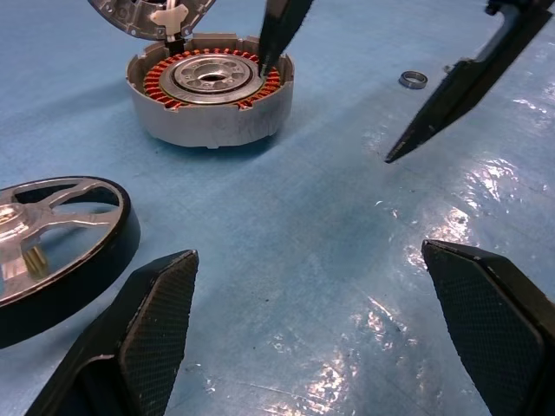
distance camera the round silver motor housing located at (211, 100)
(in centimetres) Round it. About 16 cm from the camera.
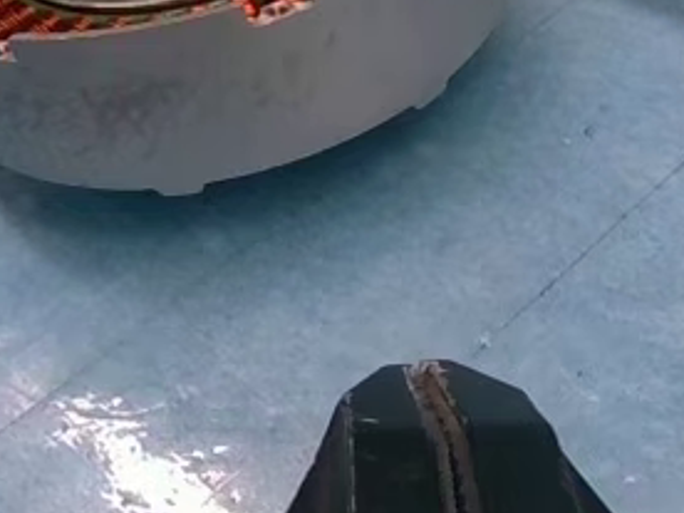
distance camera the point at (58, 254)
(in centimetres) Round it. About 16 cm from the camera.
